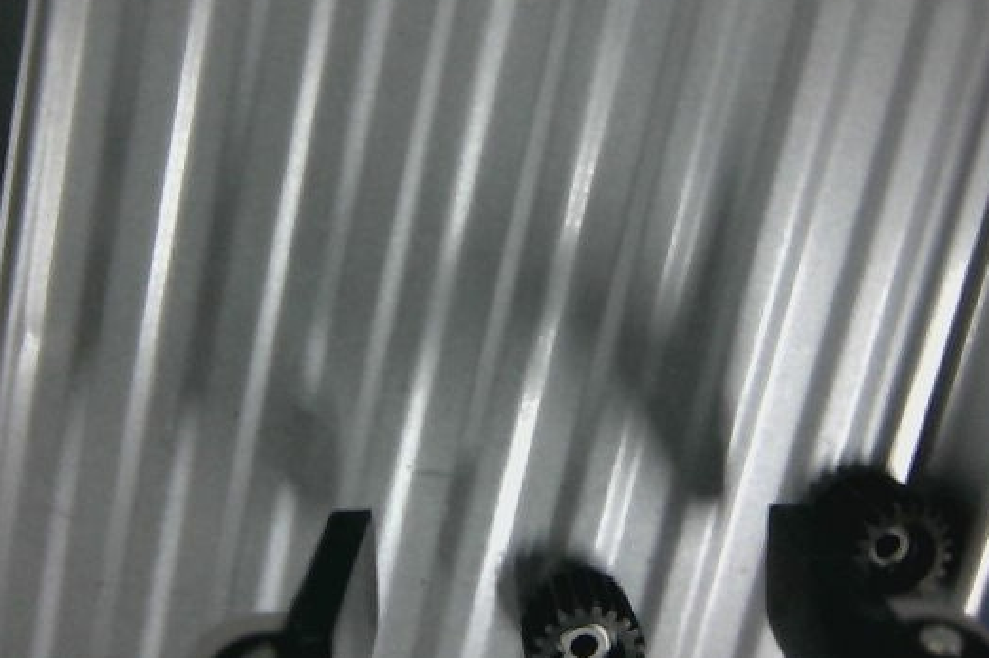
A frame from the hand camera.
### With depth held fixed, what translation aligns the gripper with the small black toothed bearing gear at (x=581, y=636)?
0.3 cm right, then 1.6 cm down.

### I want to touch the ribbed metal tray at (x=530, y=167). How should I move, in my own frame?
0.7 cm left, then 6.9 cm up, then 0.3 cm forward.

